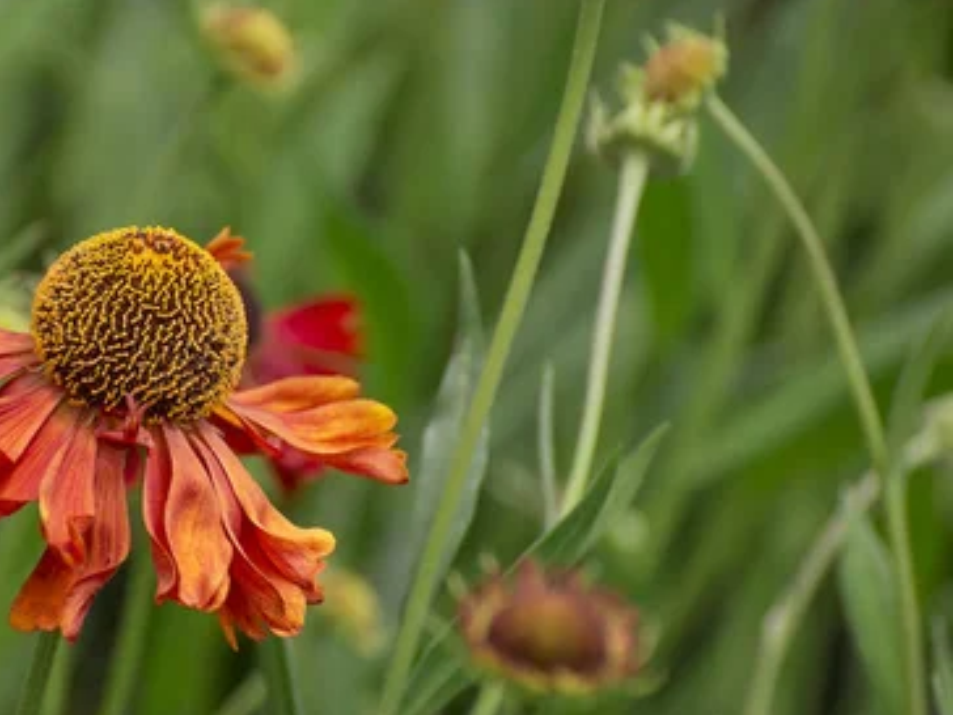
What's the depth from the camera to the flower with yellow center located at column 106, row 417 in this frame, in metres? 0.316 m
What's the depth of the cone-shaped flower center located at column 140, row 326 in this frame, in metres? 0.315 m
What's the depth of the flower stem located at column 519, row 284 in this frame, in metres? 0.305 m
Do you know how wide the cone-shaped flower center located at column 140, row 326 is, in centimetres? 2.1 cm
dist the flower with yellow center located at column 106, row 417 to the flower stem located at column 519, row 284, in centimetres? 4.2 cm
